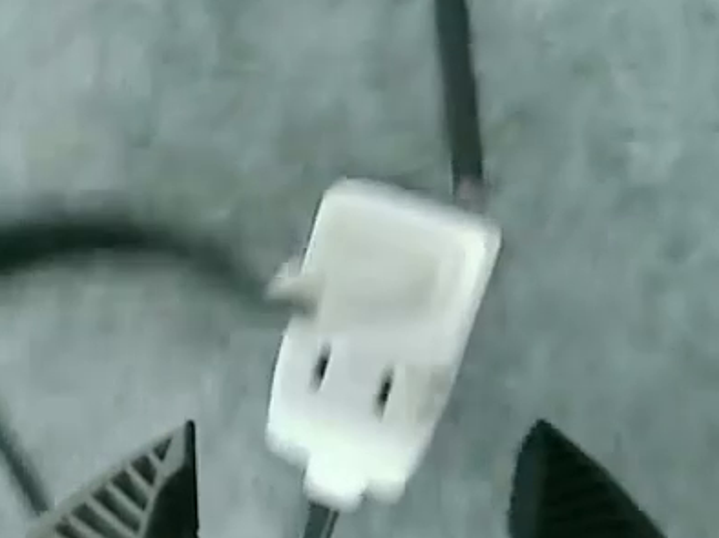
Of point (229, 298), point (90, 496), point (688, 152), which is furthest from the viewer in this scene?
point (229, 298)

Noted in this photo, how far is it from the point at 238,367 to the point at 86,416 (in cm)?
4.3

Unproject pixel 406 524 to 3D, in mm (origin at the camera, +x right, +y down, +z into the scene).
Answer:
(10, 52, 169)

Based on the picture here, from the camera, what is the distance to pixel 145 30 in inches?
6.94

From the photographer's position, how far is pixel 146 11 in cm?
17.6

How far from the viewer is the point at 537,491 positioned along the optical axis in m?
0.11

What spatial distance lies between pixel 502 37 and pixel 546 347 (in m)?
0.06

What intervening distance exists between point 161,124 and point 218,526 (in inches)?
3.55

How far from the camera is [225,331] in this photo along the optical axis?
17.6 centimetres

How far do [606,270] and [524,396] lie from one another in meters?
0.03

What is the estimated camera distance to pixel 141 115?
179 mm

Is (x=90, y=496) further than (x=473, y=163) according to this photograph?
No

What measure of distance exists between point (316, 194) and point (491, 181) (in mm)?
35

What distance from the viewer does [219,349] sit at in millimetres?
177

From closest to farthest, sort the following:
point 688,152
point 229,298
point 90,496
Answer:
1. point 90,496
2. point 688,152
3. point 229,298

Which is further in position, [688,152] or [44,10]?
[44,10]

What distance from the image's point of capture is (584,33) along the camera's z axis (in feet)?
0.50

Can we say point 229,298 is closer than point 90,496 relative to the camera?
No

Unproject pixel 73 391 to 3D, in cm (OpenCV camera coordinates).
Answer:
(-6.8, 2.9, 19.1)

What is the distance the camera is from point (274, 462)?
17.6 centimetres

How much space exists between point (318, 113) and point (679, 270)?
0.239 feet

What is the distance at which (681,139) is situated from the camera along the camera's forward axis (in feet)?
0.49

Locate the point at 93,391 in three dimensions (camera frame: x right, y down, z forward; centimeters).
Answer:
(-6.3, 2.9, 18.9)
